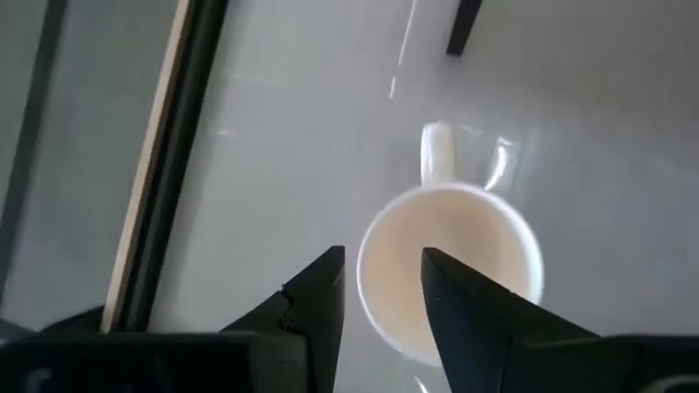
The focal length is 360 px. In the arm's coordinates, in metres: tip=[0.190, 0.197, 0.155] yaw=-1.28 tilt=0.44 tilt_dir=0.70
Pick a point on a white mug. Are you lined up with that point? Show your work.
White mug: at (448, 216)
Where the gripper would land: (398, 246)
Error right in the picture ≈ 0.024 m
Error up in the picture ≈ 0.015 m
Picture right, in the arm's axes = (cos(yaw), sin(yaw)) = (cos(-1.28), sin(-1.28)) = (0.287, -0.958)
Picture up, in the arm's axes = (-sin(yaw), cos(yaw)) = (0.958, 0.287)
Move = error right × picture right + error up × picture up = 0.024 × (0.287, -0.958) + 0.015 × (0.958, 0.287) = (0.021, -0.019) m
New position = tip + move = (0.190, 0.197) + (0.021, -0.019) = (0.211, 0.178) m
Length of the move = √(0.021² + (-0.019)²) = 0.028 m
Lined up (within 0.02 m)? 0.028 ≥ 0.02, so no
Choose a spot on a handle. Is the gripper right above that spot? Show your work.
Handle: at (438, 167)
Where the gripper would land: (398, 246)
Error right in the picture ≈ 0.020 m
Error up in the picture ≈ 0.039 m
Picture right, in the arm's axes = (cos(yaw), sin(yaw)) = (cos(-1.28), sin(-1.28)) = (0.287, -0.958)
Picture up, in the arm's axes = (-sin(yaw), cos(yaw)) = (0.958, 0.287)
Move = error right × picture right + error up × picture up = 0.020 × (0.287, -0.958) + 0.039 × (0.958, 0.287) = (0.043, -0.008) m
New position = tip + move = (0.190, 0.197) + (0.043, -0.008) = (0.233, 0.189) m
Length of the move = √(0.043² + (-0.008)²) = 0.044 m
Lined up (within 0.02 m)? 0.044 ≥ 0.02, so no
